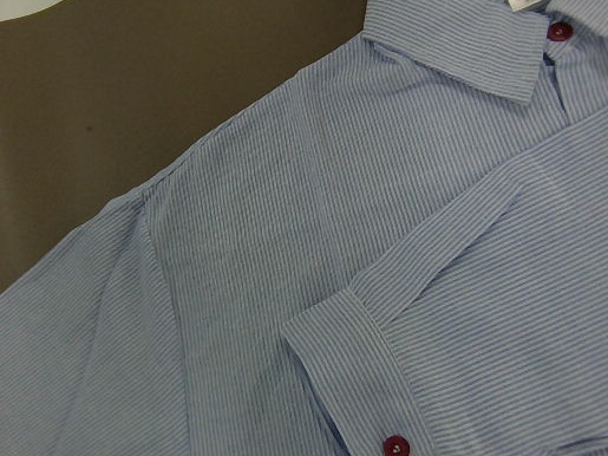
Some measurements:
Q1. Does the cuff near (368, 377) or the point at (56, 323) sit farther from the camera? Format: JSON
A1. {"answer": "point at (56, 323)"}

